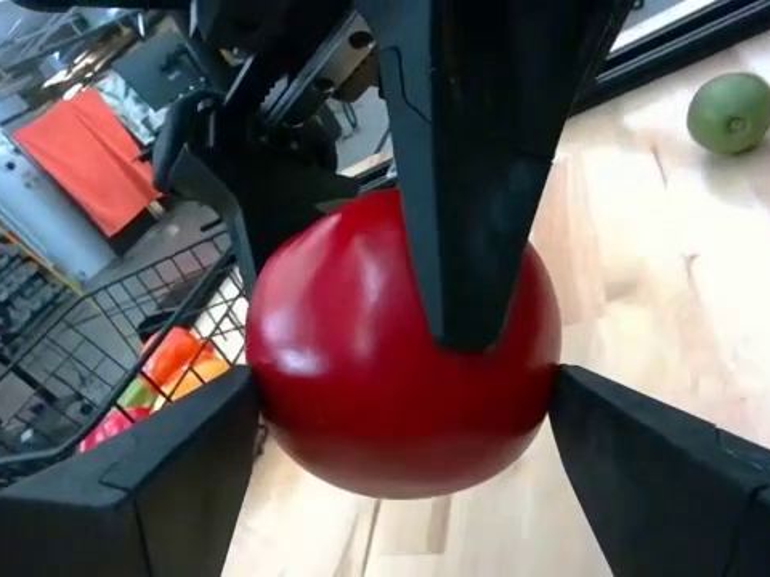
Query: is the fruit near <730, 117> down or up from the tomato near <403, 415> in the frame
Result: up
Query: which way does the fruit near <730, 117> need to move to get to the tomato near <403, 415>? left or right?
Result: left
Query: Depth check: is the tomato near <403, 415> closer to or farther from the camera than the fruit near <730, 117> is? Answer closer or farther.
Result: closer
